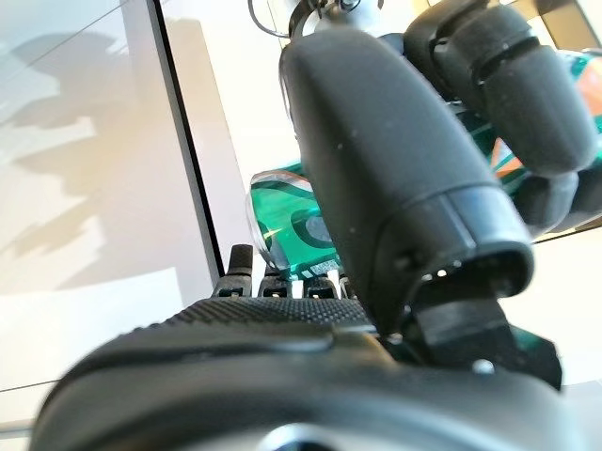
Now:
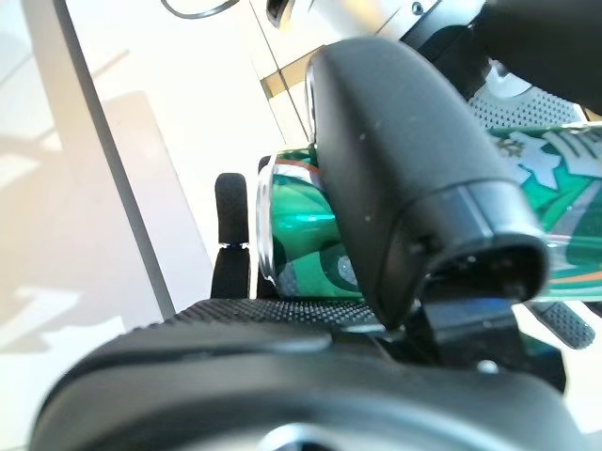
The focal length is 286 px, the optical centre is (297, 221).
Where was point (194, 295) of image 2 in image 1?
hidden
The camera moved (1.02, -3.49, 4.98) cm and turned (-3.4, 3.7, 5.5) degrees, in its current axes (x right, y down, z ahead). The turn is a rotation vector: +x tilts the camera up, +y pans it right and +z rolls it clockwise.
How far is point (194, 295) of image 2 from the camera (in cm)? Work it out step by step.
Same point in image 1: hidden, so can't triangulate
Depth by eye: about 19.9 cm
